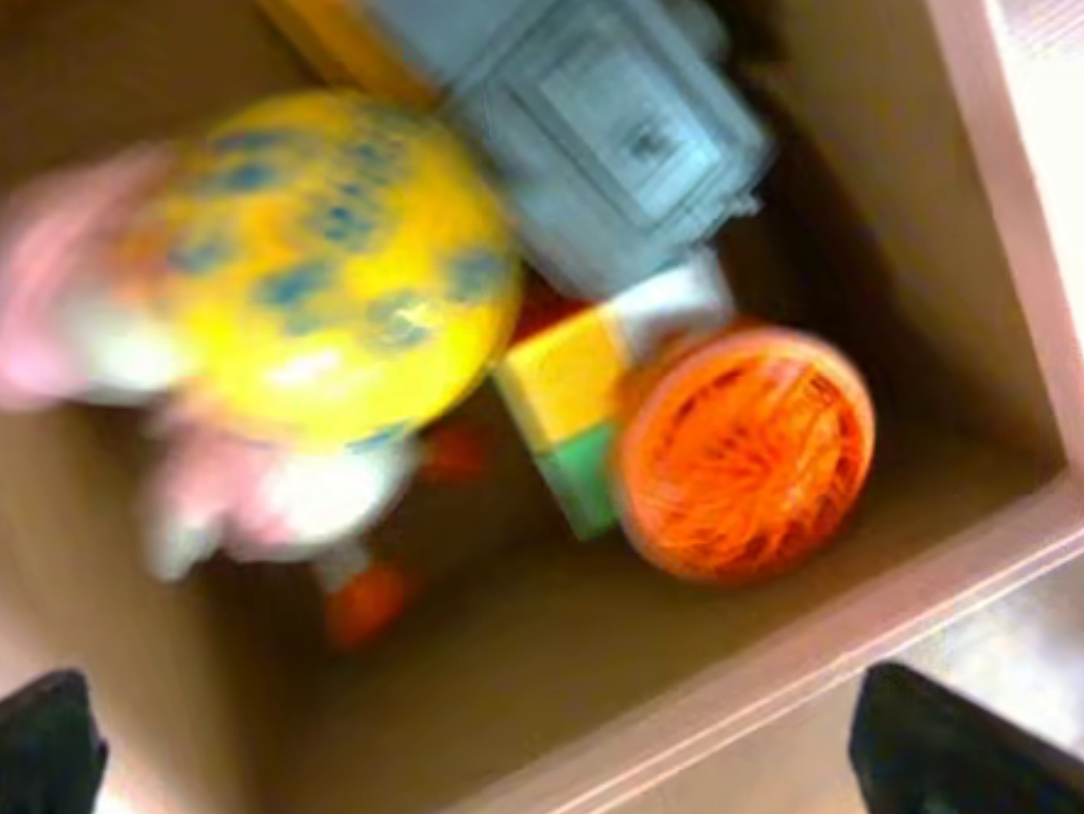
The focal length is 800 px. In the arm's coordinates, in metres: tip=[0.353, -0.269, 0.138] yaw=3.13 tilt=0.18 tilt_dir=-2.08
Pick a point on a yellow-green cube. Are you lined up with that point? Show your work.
Yellow-green cube: at (571, 387)
Spot straight below the gripper: (439, 403)
Offset right in the picture ≈ 0.028 m
Offset up in the picture ≈ 0.017 m
Picture right, in the arm's axes = (cos(yaw), sin(yaw)) = (cos(3.13), sin(3.13)) = (-1.000, 0.012)
Picture up, in the arm's axes = (-sin(yaw), cos(yaw)) = (-0.012, -1.000)
Move = offset right * picture right + offset up * picture up = 0.028 * (-1.000, 0.012) + 0.017 * (-0.012, -1.000) = (-0.028, -0.017) m
Target = tip + move = (0.353, -0.269) + (-0.028, -0.017) = (0.325, -0.286) m
Length of the move = sqrt((-0.028)^2 + (-0.017)^2) = 0.033 m
Lined up (within 0.02 m)? 0.033 >= 0.02, so no
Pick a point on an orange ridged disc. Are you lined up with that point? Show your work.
Orange ridged disc: at (748, 451)
Spot straight below the gripper: (439, 403)
Offset right in the picture ≈ 0.064 m
Offset up in the picture ≈ 0.007 m (measured in the arm's xy plane; from this camera angle, the point appears below the landing spot)
Picture right, in the arm's axes = (cos(yaw), sin(yaw)) = (cos(3.13), sin(3.13)) = (-1.000, 0.012)
Picture up, in the arm's axes = (-sin(yaw), cos(yaw)) = (-0.012, -1.000)
Move = offset right * picture right + offset up * picture up = 0.064 * (-1.000, 0.012) + 0.007 * (-0.012, -1.000) = (-0.064, -0.006) m
Target = tip + move = (0.353, -0.269) + (-0.064, -0.006) = (0.289, -0.275) m
Length of the move = sqrt((-0.064)^2 + (-0.006)^2) = 0.064 m
Lined up (within 0.02 m)? 0.064 >= 0.02, so no
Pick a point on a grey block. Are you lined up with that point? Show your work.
Grey block: at (593, 119)
Spot straight below the gripper: (439, 403)
Offset right in the picture ≈ 0.025 m
Offset up in the picture ≈ 0.071 m
Picture right, in the arm's axes = (cos(yaw), sin(yaw)) = (cos(3.13), sin(3.13)) = (-1.000, 0.012)
Picture up, in the arm's axes = (-sin(yaw), cos(yaw)) = (-0.012, -1.000)
Move = offset right * picture right + offset up * picture up = 0.025 * (-1.000, 0.012) + 0.071 * (-0.012, -1.000) = (-0.026, -0.071) m
Target = tip + move = (0.353, -0.269) + (-0.026, -0.071) = (0.327, -0.340) m
Length of the move = sqrt((-0.026)^2 + (-0.071)^2) = 0.076 m
Lined up (within 0.02 m)? 0.076 >= 0.02, so no
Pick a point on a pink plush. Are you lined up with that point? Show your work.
Pink plush: at (40, 316)
Spot straight below the gripper: (439, 403)
Offset right in the picture ≈ -0.082 m
Offset up in the picture ≈ 0.033 m
Picture right, in the arm's axes = (cos(yaw), sin(yaw)) = (cos(3.13), sin(3.13)) = (-1.000, 0.012)
Picture up, in the arm's axes = (-sin(yaw), cos(yaw)) = (-0.012, -1.000)
Move = offset right * picture right + offset up * picture up = -0.082 * (-1.000, 0.012) + 0.033 * (-0.012, -1.000) = (0.082, -0.034) m
Target = tip + move = (0.353, -0.269) + (0.082, -0.034) = (0.435, -0.303) m
Length of the move = sqrt(0.082^2 + (-0.034)^2) = 0.089 m
Lined up (within 0.02 m)? 0.089 >= 0.02, so no
